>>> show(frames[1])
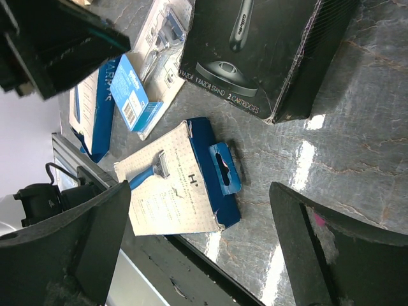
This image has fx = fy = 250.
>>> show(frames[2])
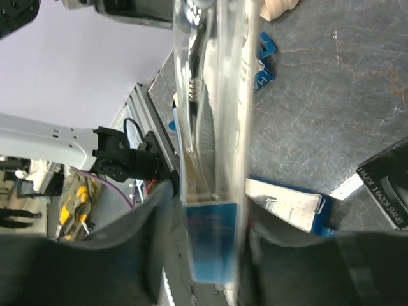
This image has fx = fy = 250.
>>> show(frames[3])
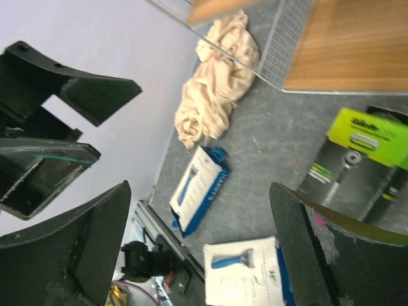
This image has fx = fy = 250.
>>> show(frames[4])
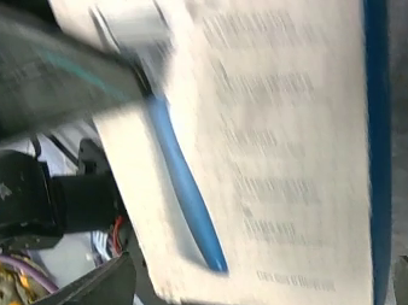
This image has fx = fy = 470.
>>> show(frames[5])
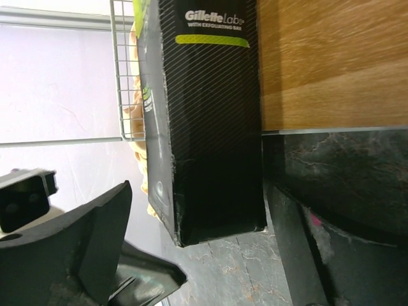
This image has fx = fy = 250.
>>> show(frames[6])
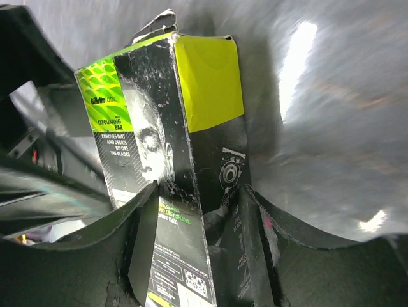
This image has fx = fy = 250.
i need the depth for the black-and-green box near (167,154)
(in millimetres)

131 millimetres

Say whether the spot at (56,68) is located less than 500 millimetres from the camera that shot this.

yes

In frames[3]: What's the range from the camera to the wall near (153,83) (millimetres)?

843 millimetres

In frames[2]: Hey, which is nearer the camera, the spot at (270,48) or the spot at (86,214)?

the spot at (270,48)

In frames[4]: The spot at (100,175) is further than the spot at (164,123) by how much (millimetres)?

332 millimetres

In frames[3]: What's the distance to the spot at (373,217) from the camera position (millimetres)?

310 millimetres

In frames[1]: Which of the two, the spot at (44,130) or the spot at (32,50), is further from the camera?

the spot at (44,130)

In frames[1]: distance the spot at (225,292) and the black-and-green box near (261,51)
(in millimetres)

274 millimetres

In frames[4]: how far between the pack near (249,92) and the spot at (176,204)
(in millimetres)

65 millimetres

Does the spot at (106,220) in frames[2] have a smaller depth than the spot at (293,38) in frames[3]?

no

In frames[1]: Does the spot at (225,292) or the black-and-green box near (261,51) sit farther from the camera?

the spot at (225,292)

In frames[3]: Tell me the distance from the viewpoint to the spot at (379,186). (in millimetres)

292 millimetres

